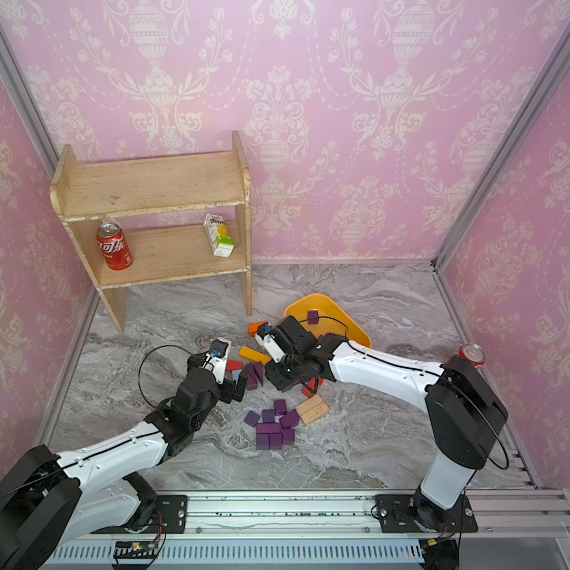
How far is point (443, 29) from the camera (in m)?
0.74
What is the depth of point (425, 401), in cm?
47.1
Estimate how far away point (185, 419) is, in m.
0.65
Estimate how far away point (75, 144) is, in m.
0.93
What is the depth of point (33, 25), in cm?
73.6
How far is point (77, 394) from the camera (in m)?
0.93
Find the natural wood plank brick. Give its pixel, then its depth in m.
(310, 411), 0.883 m
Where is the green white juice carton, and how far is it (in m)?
(218, 234), 0.924 m
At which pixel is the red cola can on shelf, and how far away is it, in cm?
(111, 241), 84.0 cm
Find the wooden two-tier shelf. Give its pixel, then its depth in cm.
(160, 254), 95.9 cm
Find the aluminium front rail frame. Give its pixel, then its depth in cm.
(225, 532), 74.1 cm
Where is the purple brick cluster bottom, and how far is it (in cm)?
(275, 431), 85.6 cm
